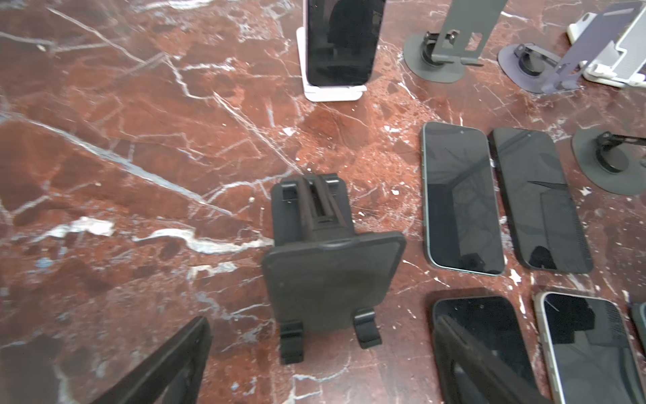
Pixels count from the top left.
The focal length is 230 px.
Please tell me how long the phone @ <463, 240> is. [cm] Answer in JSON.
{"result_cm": 14.7}

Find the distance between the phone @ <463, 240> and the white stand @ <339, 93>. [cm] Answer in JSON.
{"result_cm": 18.6}

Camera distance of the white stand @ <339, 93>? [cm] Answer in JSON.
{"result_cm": 25.0}

